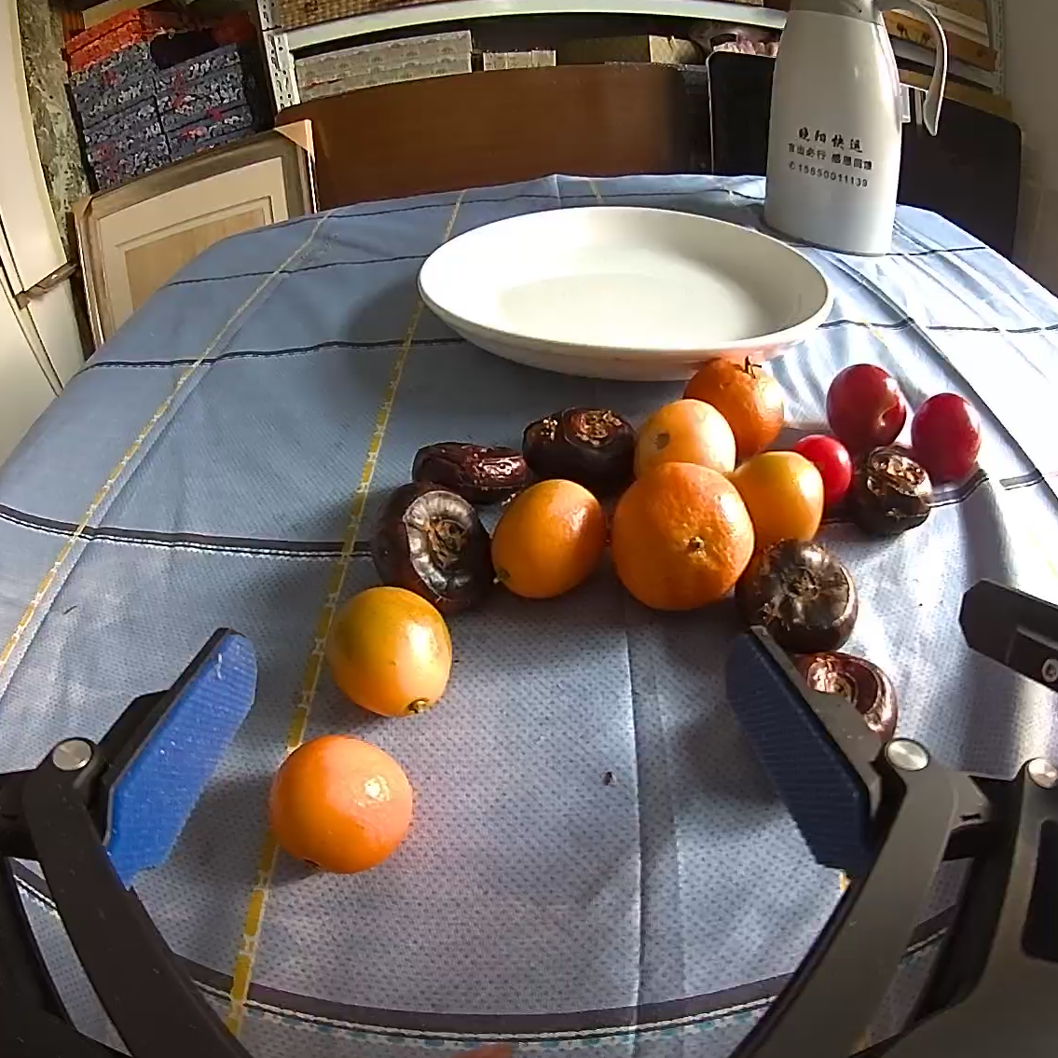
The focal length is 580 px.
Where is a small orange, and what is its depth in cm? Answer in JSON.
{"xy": [680, 528], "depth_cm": 16.0}
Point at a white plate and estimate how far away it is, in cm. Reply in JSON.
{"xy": [602, 292], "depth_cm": 36.4}
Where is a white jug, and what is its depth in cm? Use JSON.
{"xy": [835, 86], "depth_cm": 34.9}
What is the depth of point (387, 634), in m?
0.149
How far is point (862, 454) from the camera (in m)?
0.203
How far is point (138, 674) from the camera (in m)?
0.177
